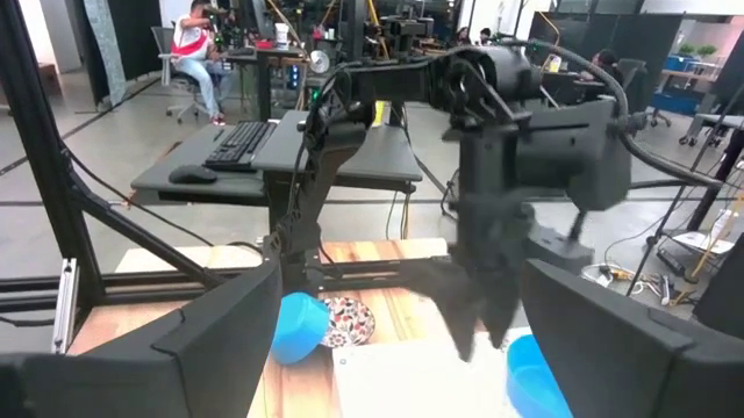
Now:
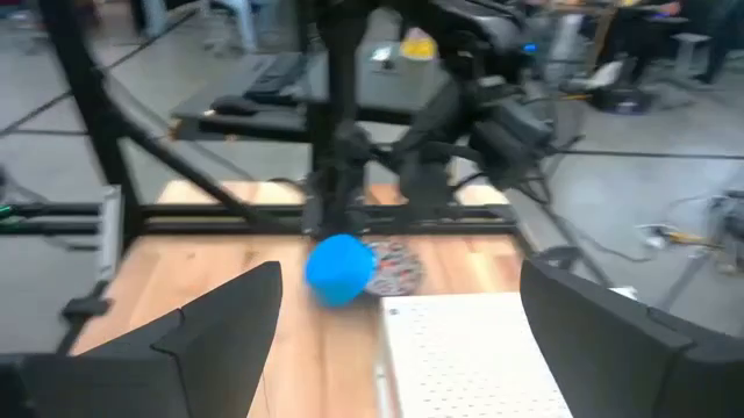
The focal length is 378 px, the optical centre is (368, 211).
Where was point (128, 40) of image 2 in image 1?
[86, 108]
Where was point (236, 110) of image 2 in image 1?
[196, 179]
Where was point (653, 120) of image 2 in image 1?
hidden
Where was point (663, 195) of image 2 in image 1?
[604, 237]
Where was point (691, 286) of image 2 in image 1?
hidden
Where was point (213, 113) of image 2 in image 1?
[173, 182]
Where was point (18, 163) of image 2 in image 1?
out of view
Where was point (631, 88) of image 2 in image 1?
hidden
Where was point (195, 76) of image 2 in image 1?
[155, 142]
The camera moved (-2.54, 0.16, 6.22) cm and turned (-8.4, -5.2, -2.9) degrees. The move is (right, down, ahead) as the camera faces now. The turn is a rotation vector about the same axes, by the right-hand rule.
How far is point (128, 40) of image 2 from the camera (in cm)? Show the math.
Match in image 1: (86, 108)
Lens distortion: small
Without the rotation = (86, 108) rotated by (8.4, 5.2, 2.9) degrees = (130, 41)
Shift in x = 130 - 128 = 2 px, too small to triangulate
Estimated depth: about 450.8 cm
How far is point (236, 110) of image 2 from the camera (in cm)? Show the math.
Match in image 1: (196, 179)
Lens distortion: small
Without the rotation = (196, 179) rotated by (8.4, 5.2, 2.9) degrees = (235, 116)
Shift in y = 116 - 110 = 6 px, too small to triangulate
Estimated depth: about 97.4 cm
